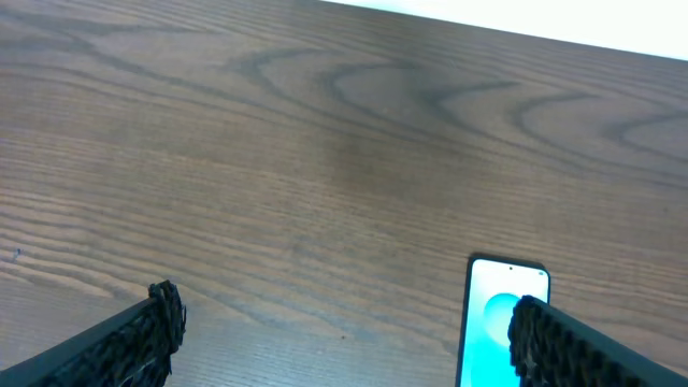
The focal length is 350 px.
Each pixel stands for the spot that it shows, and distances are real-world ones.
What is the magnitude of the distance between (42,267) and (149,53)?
9.33 inches

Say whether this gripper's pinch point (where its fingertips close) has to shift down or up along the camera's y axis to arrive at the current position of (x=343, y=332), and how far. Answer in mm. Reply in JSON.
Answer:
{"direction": "down", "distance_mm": 91}

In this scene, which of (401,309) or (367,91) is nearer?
(401,309)

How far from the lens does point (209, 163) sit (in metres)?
0.35

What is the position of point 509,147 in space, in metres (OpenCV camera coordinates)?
(0.169, -0.048, 0.362)

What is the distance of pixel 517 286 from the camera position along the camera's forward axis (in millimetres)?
319

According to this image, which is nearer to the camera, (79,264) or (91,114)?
(79,264)

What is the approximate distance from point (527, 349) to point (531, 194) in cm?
29.8

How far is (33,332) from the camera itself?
0.30m

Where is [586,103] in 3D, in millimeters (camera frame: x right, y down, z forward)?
(263, -98, 379)

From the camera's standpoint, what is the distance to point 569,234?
342 mm

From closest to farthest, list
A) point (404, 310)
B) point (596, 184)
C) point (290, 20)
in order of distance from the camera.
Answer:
1. point (404, 310)
2. point (596, 184)
3. point (290, 20)

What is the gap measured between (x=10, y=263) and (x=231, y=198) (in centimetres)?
20.7

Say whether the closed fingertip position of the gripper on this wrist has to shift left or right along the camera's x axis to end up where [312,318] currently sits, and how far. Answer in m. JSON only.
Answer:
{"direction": "left", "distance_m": 0.030}

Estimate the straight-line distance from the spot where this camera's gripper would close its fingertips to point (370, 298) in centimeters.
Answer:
23.5

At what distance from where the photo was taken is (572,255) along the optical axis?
0.34 metres

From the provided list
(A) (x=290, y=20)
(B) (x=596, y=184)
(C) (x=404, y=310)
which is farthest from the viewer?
(A) (x=290, y=20)

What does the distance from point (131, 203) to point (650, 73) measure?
57.3cm

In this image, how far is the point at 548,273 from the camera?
0.33 meters

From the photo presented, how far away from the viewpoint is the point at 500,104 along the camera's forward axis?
14.74 inches

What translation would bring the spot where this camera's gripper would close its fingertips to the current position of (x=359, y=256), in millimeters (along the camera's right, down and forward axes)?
(13, 25, 235)

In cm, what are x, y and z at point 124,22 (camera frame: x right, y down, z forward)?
(-24.7, -19.1, 38.4)

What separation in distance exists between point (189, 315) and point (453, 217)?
26.2cm

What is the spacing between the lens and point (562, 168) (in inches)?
14.13

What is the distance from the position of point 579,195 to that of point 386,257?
0.687 ft

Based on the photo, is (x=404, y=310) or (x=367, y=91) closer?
(x=404, y=310)

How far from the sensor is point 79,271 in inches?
12.51
